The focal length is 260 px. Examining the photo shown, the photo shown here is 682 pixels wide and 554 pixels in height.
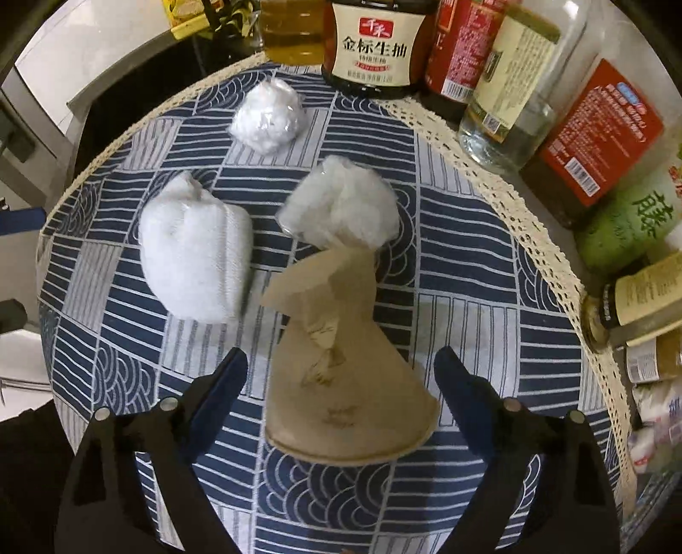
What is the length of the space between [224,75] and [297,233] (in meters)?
0.277

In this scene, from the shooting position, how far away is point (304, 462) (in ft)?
0.383

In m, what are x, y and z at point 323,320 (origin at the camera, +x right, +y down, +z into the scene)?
(-0.005, 0.012, 0.081)

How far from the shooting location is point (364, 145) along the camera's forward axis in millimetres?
178

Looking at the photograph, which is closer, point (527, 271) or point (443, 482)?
point (443, 482)

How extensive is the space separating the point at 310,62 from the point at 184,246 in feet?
0.862

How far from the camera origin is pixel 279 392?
0.290ft

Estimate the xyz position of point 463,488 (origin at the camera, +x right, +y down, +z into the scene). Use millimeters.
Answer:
(75, 123, 108)

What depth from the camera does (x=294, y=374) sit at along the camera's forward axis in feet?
0.284

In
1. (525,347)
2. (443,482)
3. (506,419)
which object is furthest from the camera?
(525,347)

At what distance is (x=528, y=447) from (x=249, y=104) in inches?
8.95

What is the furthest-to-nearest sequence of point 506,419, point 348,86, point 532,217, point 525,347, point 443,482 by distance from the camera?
point 348,86
point 532,217
point 525,347
point 443,482
point 506,419

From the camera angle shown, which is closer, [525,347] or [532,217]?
[525,347]

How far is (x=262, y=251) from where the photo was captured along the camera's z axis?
0.502 ft

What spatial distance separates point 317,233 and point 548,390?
17.9cm

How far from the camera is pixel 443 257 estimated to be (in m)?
0.150

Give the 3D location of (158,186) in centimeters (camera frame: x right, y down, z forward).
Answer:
(-15.2, -8.2, 17.3)

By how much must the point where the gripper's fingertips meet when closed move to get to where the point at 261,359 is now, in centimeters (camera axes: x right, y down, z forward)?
(-4.2, 0.5, 0.5)

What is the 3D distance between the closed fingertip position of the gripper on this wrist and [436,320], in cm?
5.7

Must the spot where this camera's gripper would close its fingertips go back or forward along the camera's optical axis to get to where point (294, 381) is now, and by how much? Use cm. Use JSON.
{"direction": "back", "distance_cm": 4.4}

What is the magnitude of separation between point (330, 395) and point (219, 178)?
17.1 cm

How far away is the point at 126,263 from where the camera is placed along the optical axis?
0.152 m

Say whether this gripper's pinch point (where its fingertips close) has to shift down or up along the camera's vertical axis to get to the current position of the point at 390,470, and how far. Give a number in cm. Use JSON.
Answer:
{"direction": "down", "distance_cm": 6.6}

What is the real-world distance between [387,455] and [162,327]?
0.147 m

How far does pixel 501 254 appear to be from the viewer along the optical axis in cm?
15.1

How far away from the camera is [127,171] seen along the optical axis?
0.593 ft
